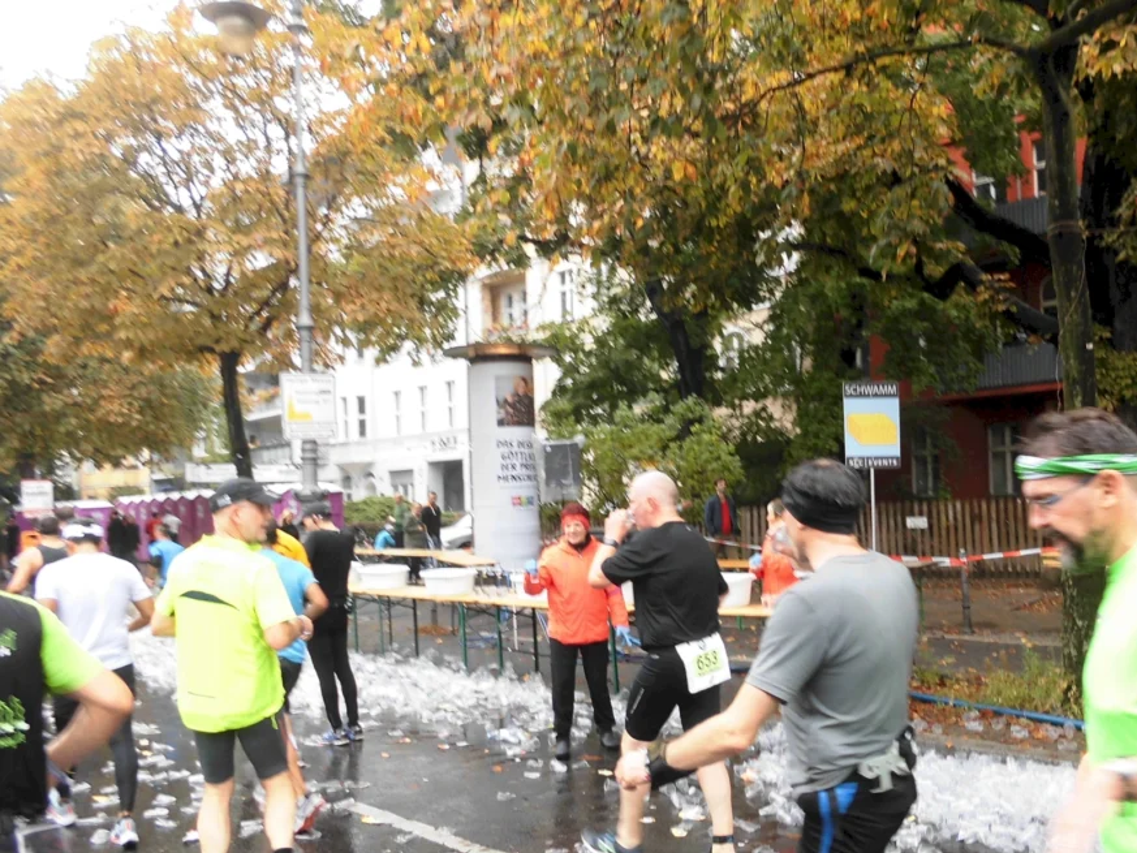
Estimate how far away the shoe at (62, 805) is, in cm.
548.0
